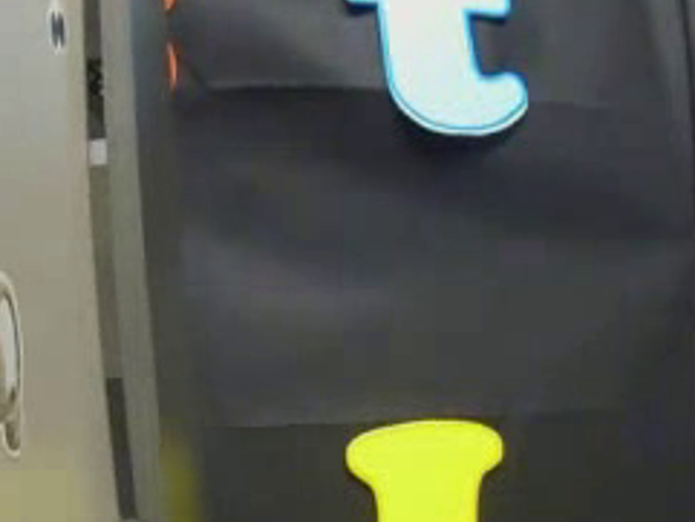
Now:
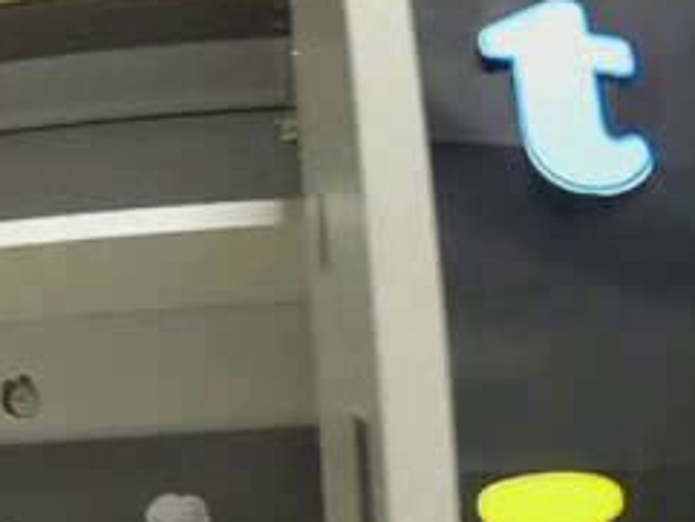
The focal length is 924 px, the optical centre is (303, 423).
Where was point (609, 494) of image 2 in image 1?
[488, 442]
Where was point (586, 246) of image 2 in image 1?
[463, 189]
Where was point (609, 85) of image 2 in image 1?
[482, 24]
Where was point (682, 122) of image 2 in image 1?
[564, 60]
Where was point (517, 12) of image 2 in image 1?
out of view
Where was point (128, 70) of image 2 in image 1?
out of view
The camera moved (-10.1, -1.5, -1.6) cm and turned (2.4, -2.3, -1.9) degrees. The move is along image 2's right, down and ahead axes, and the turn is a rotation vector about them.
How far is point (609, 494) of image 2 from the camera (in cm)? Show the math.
In image 1: (488, 442)
Lens distortion: too large to triangulate
Estimated depth ≈ 96.0 cm
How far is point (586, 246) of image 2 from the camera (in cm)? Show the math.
In image 1: (463, 189)
Lens distortion: too large to triangulate
Estimated depth ≈ 98.4 cm
